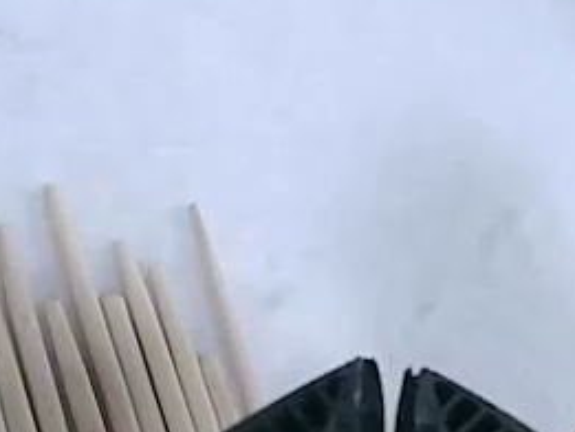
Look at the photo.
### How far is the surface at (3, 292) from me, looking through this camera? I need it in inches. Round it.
Close to 9 inches.

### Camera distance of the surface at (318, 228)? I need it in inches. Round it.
Close to 11 inches.

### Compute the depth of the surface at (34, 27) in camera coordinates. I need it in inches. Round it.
I'd say 11 inches.

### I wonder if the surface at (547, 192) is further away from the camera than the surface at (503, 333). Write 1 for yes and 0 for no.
1

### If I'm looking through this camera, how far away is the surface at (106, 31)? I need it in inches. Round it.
Looks like 12 inches.

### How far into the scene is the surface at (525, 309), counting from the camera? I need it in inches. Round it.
12 inches, roughly.

